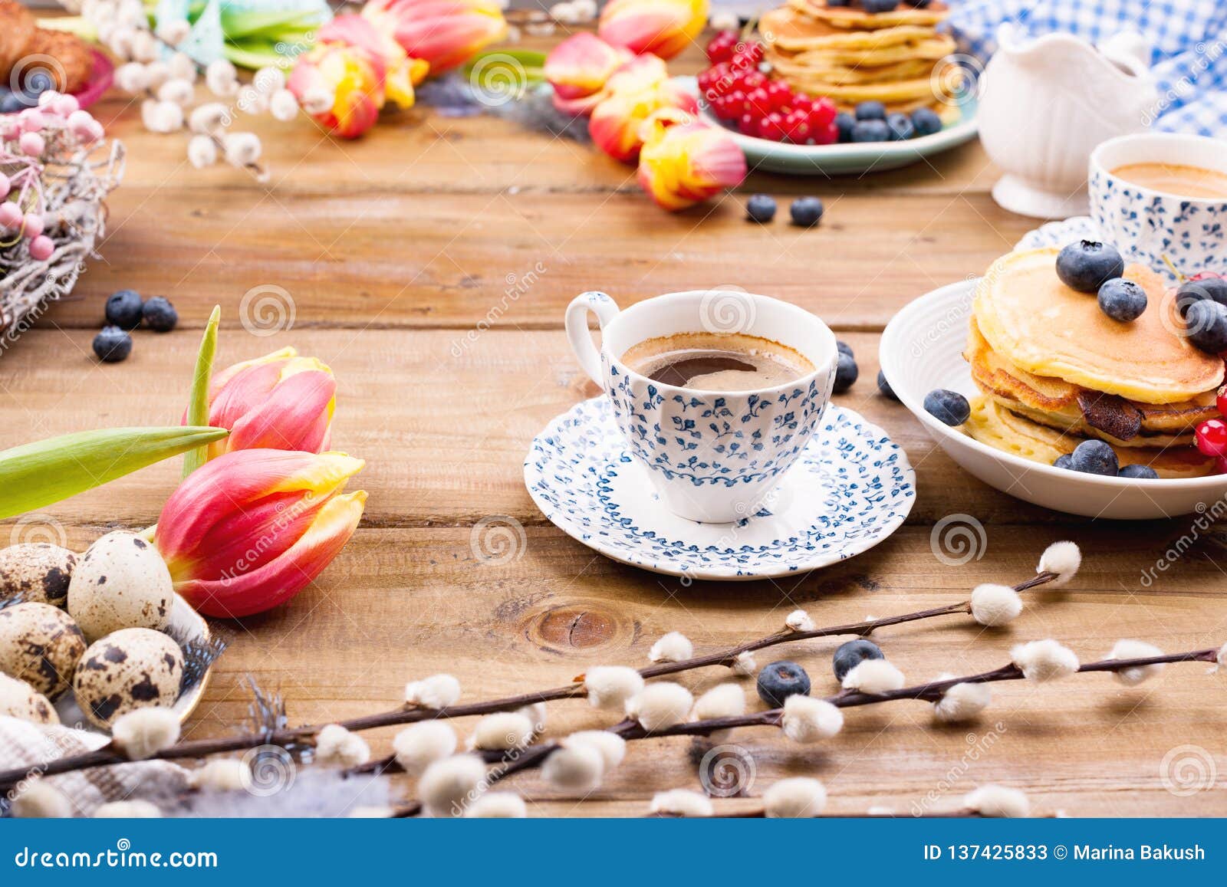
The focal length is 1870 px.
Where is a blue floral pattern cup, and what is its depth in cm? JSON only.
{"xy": [708, 425], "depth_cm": 59.8}
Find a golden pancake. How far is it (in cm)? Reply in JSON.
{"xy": [1081, 405], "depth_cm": 63.0}
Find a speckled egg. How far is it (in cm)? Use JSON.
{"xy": [120, 586], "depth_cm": 53.4}
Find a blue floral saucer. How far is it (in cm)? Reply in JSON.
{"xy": [752, 547], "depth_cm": 61.1}
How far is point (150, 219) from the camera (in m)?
0.88
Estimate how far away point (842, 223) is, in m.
0.88
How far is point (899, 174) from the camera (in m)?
0.94
